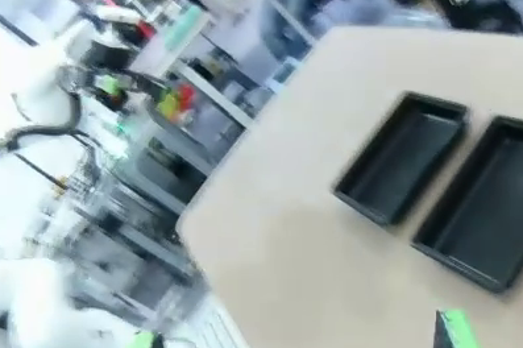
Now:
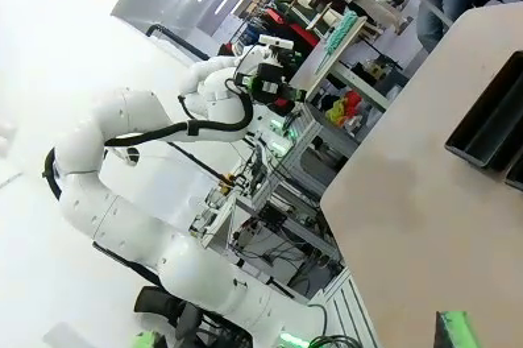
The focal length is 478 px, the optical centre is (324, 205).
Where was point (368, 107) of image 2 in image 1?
[201, 100]
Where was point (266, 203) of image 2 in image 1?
[102, 208]
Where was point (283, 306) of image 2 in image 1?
hidden
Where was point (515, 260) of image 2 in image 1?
[428, 328]
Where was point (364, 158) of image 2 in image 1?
[226, 185]
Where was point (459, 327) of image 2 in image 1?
on the gripper
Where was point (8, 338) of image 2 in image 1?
out of view
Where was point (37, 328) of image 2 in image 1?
out of view
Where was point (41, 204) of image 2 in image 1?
out of view
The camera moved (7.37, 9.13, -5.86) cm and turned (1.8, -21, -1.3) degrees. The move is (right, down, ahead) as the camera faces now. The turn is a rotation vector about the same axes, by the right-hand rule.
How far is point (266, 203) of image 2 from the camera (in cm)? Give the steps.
Match in image 1: (102, 208)
Lens distortion: too large to triangulate
Estimated depth: about 284.7 cm
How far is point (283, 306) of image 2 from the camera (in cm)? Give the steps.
Match in image 1: hidden, so can't triangulate
Estimated depth: about 102.5 cm
